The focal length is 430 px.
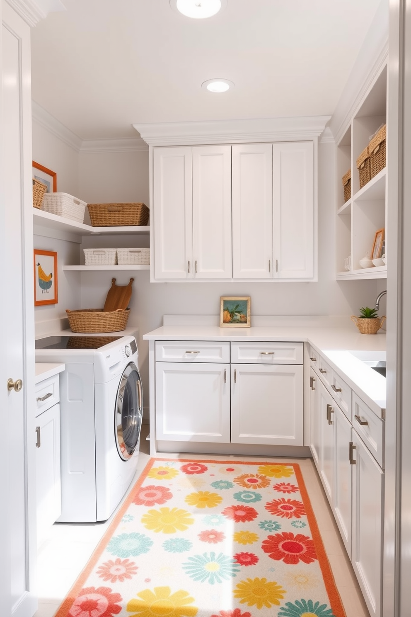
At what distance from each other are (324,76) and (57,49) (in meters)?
1.49

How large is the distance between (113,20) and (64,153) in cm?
169

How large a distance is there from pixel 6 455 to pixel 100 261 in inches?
87.8

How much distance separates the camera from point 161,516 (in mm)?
2348

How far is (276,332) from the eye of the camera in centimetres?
322

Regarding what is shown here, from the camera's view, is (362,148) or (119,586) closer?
(119,586)

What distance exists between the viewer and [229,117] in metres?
3.11

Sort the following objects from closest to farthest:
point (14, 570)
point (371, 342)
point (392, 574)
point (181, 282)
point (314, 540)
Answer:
point (392, 574)
point (14, 570)
point (314, 540)
point (371, 342)
point (181, 282)

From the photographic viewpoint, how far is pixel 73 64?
2350mm

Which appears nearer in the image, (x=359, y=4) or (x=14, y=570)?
(x=14, y=570)

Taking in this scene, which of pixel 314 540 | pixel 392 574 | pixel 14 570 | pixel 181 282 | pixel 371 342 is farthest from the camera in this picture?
pixel 181 282

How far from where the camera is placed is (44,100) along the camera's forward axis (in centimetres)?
283

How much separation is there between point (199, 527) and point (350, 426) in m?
1.04

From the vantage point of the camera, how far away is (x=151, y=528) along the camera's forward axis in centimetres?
224

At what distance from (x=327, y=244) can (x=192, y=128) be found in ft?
4.63

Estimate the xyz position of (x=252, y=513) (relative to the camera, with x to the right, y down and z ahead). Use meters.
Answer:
(0.26, 1.13, 2.37)

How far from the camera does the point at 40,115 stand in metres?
3.00

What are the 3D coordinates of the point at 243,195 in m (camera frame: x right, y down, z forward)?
(0.29, -0.86, 3.27)

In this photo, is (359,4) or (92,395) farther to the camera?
(92,395)

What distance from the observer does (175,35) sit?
207cm

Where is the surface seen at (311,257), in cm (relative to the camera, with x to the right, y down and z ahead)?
(81, -39, 325)

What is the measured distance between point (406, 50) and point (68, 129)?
296cm

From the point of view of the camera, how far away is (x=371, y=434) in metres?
1.46
